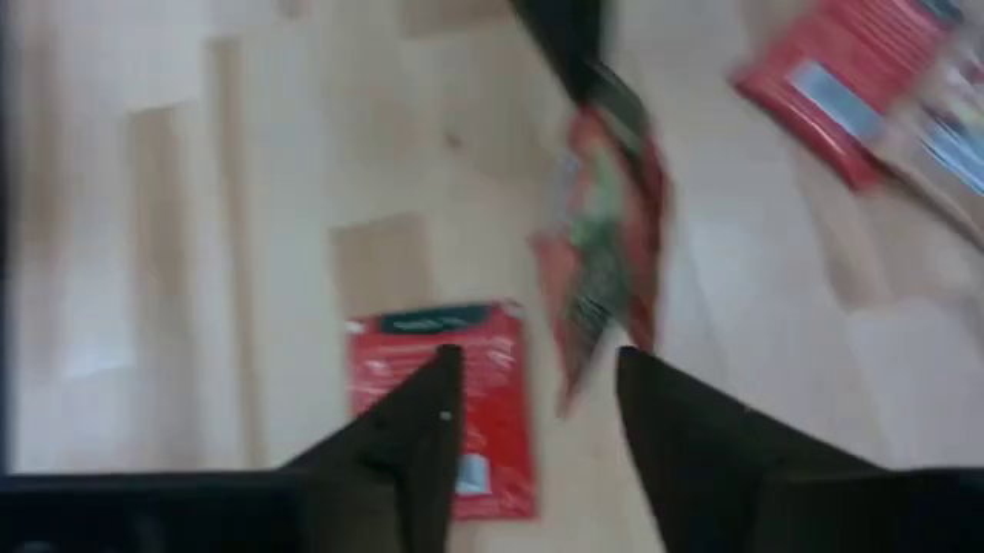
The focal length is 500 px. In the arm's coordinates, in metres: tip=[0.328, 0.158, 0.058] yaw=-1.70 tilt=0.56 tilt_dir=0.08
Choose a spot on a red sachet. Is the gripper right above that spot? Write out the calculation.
Red sachet: pixel (852, 54)
Spot straight below the gripper: (548, 366)
Gap right in the image: about 0.113 m
Gap up in the image: about 0.114 m
Image right, in the arm's axes = (cos(yaw), sin(yaw)) = (cos(-1.70), sin(-1.70)) = (-0.129, -0.992)
Image up, in the arm's axes = (-sin(yaw), cos(yaw)) = (0.992, -0.129)
Move = gap right * image right + gap up * image up = 0.113 * (-0.129, -0.992) + 0.114 * (0.992, -0.129) = (0.099, -0.127) m
Target = tip + move = (0.328, 0.158) + (0.099, -0.127) = (0.427, 0.031) m
Distance to move = sqrt(0.099^2 + (-0.127)^2) = 0.161 m
Lined up (within 0.02 m)? 0.161 >= 0.02, so no
